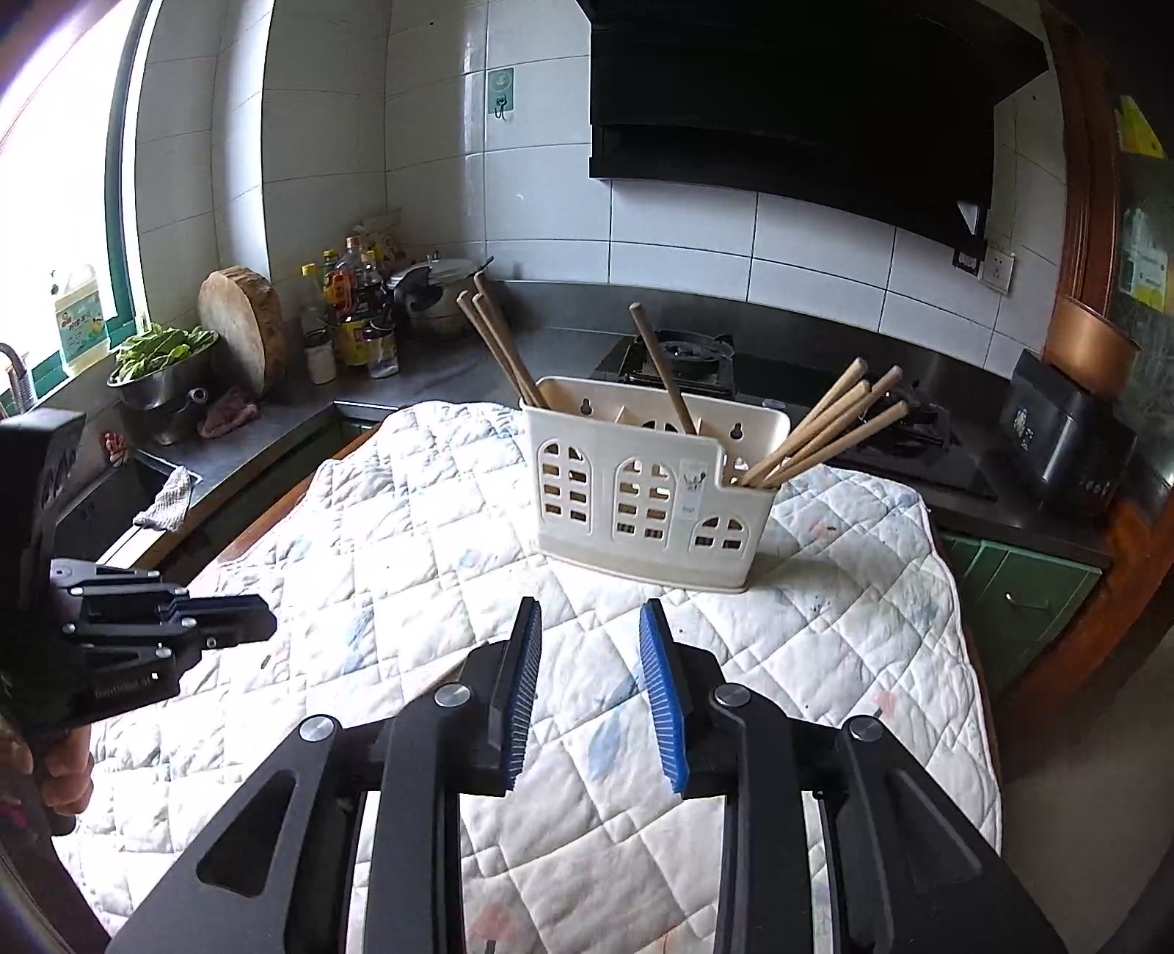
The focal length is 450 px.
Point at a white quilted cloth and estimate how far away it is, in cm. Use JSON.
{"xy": [405, 558], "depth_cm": 38.7}
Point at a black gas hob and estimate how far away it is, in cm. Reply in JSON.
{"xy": [919, 448], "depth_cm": 62.1}
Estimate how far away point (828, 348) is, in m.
0.879
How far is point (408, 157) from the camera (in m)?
0.891
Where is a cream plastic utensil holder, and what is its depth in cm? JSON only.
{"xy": [629, 498], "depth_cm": 32.8}
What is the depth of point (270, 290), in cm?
62.5
